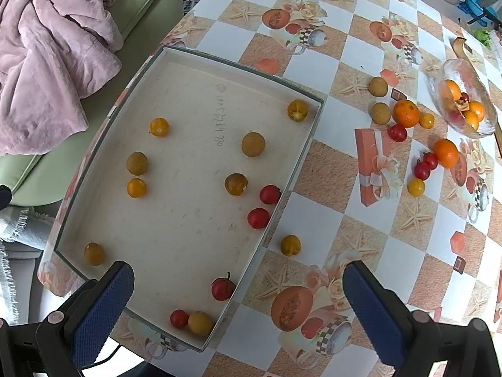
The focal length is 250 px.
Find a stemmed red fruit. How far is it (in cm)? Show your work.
Position in the image: (223, 288)
Edge pixels: (211, 294), (233, 282)
Size in the image = sqrt((233 - 211)^2 + (294 - 282)^2) = 25 px
Real size ≈ 2.5 cm
Depth = focal length * real size / size in the image = 250 * 2.5 / 25 = 25.0 cm
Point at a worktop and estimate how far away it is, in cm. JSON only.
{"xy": [324, 175], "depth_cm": 26.5}
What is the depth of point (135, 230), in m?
0.264
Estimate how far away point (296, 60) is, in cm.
29.4
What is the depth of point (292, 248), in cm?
23.9
